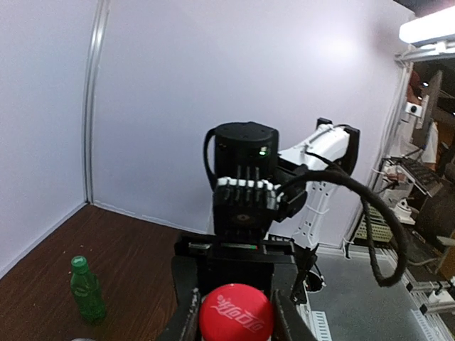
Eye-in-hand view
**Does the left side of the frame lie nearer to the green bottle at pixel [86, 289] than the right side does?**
yes

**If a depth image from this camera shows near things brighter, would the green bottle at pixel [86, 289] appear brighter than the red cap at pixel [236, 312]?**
no

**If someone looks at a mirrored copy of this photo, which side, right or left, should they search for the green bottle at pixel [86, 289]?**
right

